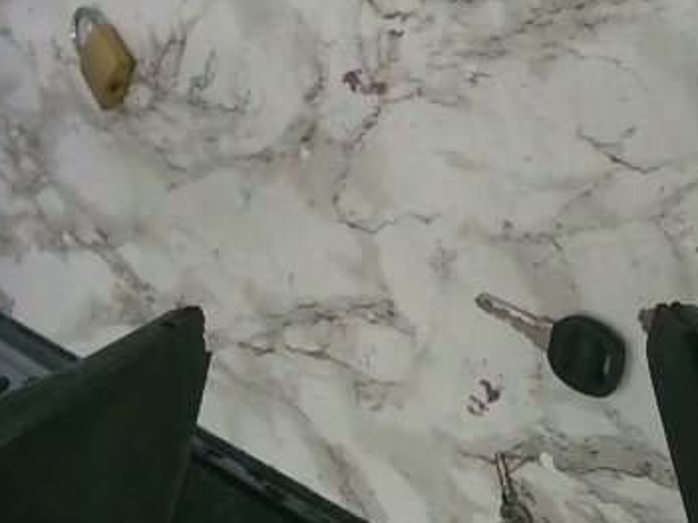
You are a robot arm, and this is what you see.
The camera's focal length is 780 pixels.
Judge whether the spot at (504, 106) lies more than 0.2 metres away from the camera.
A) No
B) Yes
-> B
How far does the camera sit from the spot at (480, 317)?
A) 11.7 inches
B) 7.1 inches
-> A
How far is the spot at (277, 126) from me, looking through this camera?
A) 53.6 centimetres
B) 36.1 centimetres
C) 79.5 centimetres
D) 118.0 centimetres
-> B
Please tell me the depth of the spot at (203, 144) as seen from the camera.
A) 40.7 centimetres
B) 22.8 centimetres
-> A
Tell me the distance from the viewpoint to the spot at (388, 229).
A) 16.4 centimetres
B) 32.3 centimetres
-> B
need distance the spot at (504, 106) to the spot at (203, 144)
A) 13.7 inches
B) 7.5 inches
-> B
